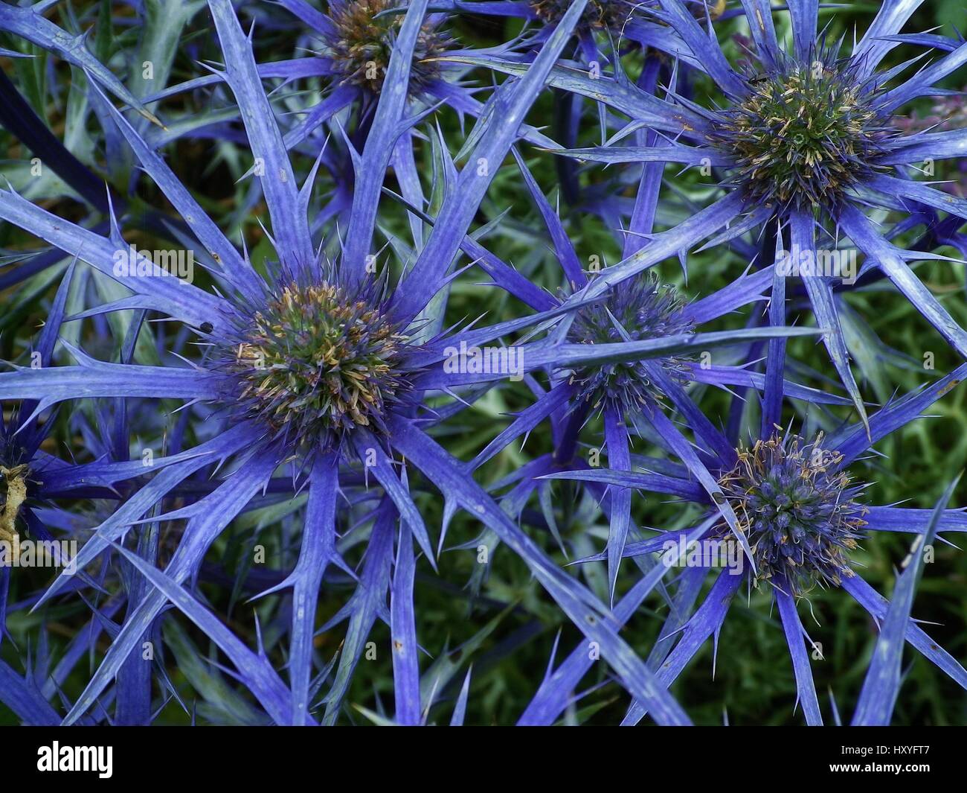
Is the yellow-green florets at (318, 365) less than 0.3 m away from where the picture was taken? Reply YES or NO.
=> YES
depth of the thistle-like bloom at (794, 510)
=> approximately 0.169 m
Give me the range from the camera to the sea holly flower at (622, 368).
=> approximately 0.173 m
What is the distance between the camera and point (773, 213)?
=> approximately 0.172 m
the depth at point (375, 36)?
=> approximately 0.192 m
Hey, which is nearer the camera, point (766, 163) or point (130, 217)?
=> point (766, 163)
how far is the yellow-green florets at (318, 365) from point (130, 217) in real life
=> approximately 0.077 m
